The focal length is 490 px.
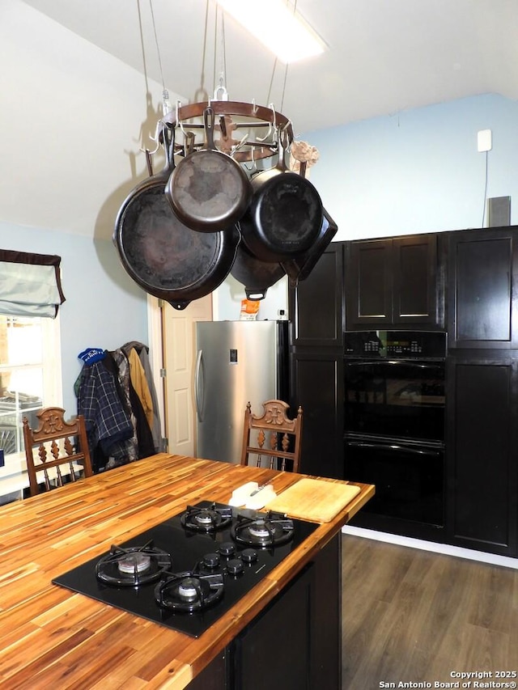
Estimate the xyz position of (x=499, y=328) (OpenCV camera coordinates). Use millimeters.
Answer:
(1459, -98, 2994)

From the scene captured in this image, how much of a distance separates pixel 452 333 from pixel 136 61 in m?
2.47

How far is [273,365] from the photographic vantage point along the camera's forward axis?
3.69m

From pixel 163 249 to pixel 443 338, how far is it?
2.25 m

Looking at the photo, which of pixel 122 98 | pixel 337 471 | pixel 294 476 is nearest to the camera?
pixel 294 476

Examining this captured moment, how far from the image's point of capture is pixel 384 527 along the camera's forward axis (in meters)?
3.42

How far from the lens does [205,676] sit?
3.81ft

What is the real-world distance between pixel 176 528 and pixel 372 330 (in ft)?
7.10

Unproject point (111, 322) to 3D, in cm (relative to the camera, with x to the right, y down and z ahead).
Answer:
(-126, -19, 422)

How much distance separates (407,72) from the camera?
2988 mm

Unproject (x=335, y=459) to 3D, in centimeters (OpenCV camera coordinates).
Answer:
(55, 83, 355)

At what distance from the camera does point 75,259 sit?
3854 mm

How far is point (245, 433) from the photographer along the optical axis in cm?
265

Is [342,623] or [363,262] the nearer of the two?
[342,623]

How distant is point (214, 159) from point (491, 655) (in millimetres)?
2466

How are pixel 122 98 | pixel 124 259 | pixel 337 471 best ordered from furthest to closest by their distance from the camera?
1. pixel 337 471
2. pixel 122 98
3. pixel 124 259

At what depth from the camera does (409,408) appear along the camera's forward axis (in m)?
3.31

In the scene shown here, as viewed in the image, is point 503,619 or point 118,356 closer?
point 503,619

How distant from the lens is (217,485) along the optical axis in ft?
7.02

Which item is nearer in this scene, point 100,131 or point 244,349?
point 100,131

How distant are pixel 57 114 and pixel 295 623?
280 cm

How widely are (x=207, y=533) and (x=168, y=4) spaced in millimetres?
2259

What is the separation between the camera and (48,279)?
355 cm
